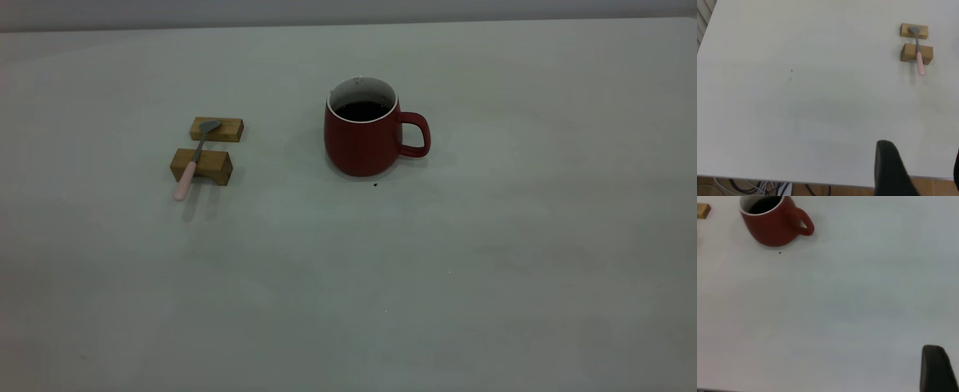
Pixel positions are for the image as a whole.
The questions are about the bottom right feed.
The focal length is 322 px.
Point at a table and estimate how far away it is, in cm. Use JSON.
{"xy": [909, 271], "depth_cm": 54.7}
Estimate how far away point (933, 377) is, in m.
0.100
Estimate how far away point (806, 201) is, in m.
0.645
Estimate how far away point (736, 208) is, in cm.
64.9
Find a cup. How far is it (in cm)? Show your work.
Pixel: (771, 220)
Opposite edges: (747, 227), (794, 203)
Span in pixels = sqrt((794 - 747)^2 + (227 - 203)^2) = 53 px
True span: about 9.0 cm
Depth = focal length * true span / span in pixels = 322 * 9.0 / 53 = 54.7 cm
